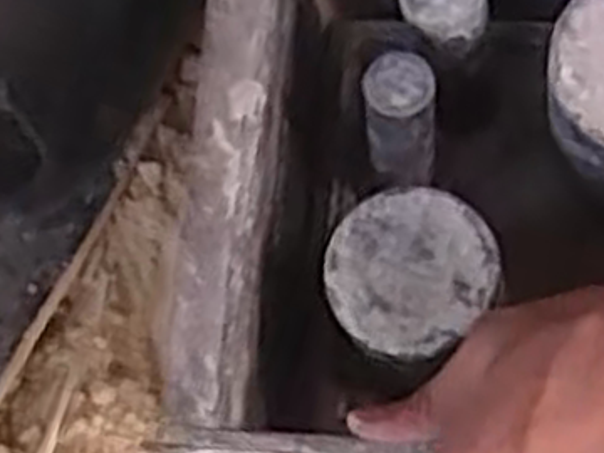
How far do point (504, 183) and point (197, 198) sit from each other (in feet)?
0.487

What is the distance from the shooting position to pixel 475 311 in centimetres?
42.7

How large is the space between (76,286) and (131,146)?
2.56 inches

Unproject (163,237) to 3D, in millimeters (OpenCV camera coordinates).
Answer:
(-59, 5, 575)

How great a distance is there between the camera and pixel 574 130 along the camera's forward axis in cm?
44.8

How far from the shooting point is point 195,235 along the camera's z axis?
0.452m

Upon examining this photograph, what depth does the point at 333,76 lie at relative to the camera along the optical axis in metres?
0.565

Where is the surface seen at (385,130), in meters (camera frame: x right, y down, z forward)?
(0.030, -0.035, 0.470)

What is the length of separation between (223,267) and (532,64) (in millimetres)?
178

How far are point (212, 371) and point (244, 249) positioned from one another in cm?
4.3

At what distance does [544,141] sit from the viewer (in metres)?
0.539

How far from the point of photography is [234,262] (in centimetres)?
44.8

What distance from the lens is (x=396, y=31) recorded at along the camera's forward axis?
553 mm

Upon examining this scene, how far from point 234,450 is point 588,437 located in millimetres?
121

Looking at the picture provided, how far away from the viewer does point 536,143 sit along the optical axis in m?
0.540

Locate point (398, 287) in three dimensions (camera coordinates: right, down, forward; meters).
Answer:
(0.033, 0.021, 0.433)

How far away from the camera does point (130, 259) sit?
22.84 inches

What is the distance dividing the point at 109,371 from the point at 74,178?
0.083 m
